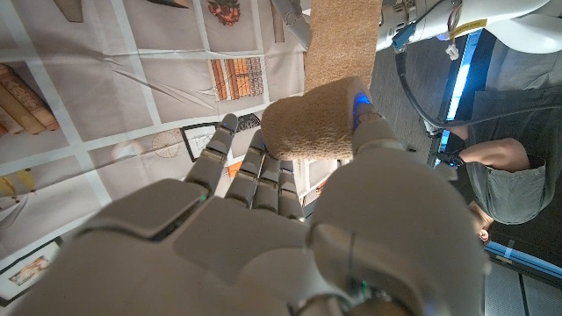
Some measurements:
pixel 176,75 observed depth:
48.9 cm
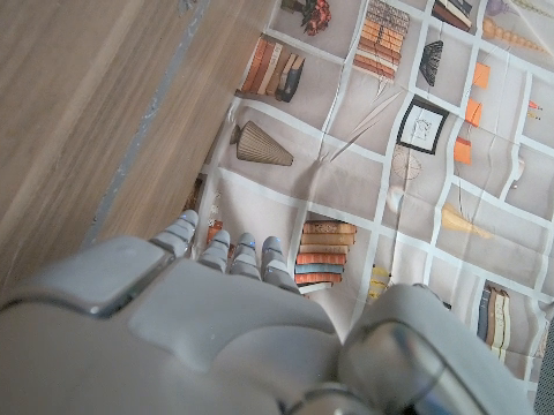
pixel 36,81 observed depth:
12.5 cm
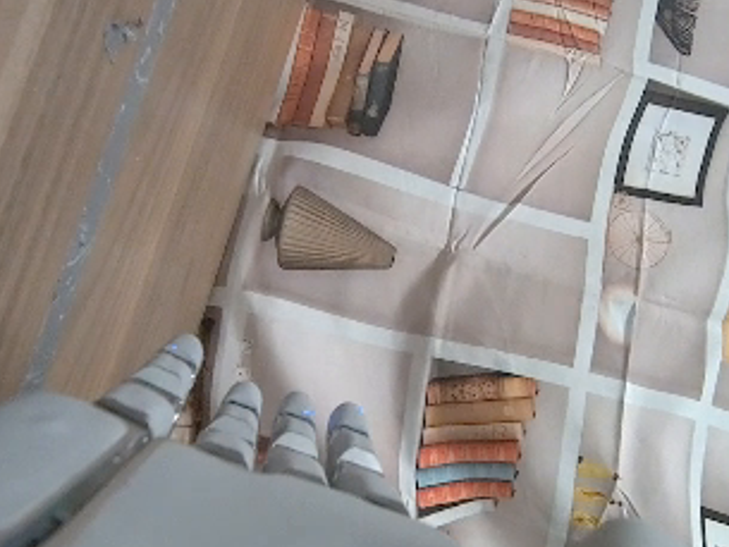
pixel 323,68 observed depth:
58.4 cm
